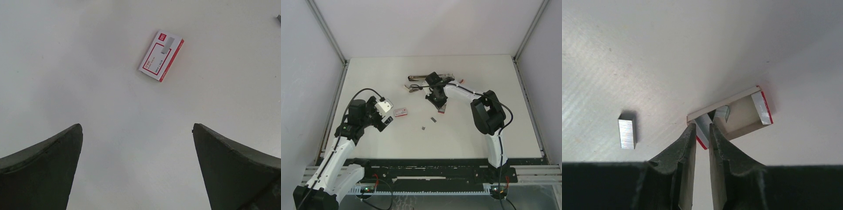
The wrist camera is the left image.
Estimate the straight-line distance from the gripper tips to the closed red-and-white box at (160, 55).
16.5cm
